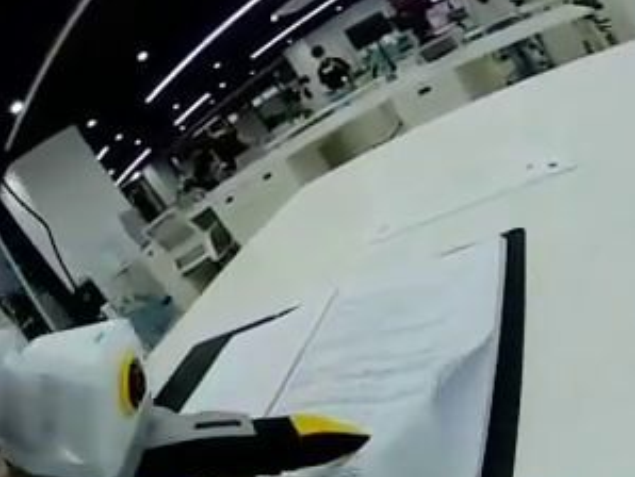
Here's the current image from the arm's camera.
Query: What's the z-distance of the point at [292, 165] from the camera in m? Leave out the unit.
Result: 2.840
Query: In terms of depth, which comes first from the camera: the point at [512, 309] or the point at [380, 271]?
Result: point at [512, 309]
Query: At what distance from the camera does the point at [143, 271] appear in m? Leave out the unit.
Result: 4.168
Query: Which one is more in the foreground, the point at [96, 469] or the point at [173, 354]?
Result: point at [96, 469]
